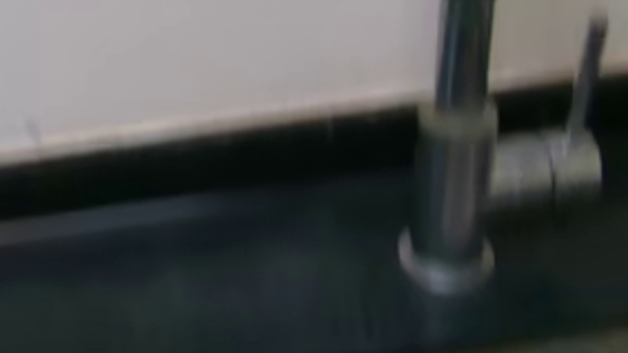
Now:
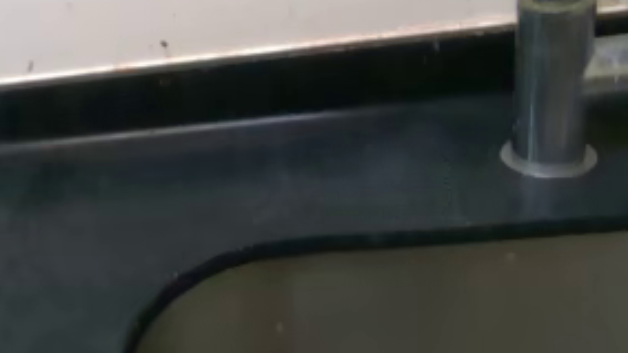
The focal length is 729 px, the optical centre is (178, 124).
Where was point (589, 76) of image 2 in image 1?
[492, 193]
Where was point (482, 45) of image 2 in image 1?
[376, 128]
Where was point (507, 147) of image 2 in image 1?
[405, 242]
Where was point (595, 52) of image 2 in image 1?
[497, 162]
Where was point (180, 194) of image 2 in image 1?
[64, 316]
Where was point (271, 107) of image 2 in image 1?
[156, 193]
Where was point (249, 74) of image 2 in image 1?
[130, 161]
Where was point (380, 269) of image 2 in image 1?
out of view
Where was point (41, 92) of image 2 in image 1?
out of view
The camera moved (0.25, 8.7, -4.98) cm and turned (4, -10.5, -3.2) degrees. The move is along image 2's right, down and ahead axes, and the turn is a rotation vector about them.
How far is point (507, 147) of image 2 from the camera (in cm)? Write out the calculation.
In image 1: (405, 242)
Lens distortion: small
With the camera's turn undone = (405, 242) rotated by (-4, 10.5, 3.2) degrees = (558, 324)
Parallax in y = 324 - 147 = 177 px
Pixels from centre = 324 - 124 = 200 px
Depth = (focal length · move down - pixels from centre · move ahead) / parallax = (729 · 8.7 - 200 · (-4.98)) / 177 = (6342.3 - (-996)) / 177 = 7338.3 / 177 = 41.5 cm
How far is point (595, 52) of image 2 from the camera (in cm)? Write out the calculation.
In image 1: (497, 162)
Lens distortion: small
With the camera's turn undone = (497, 162) rotated by (-4, 10.5, 3.2) degrees = (671, 244)
Parallax in y = 244 - 52 = 192 px
Pixels from centre = 244 - 124 = 120 px
Depth = (focal length · move down - pixels from centre · move ahead) / parallax = (729 · 8.7 - 120 · (-4.98)) / 192 = (6342.3 - (-597.6)) / 192 = 6939.9 / 192 = 36.1 cm
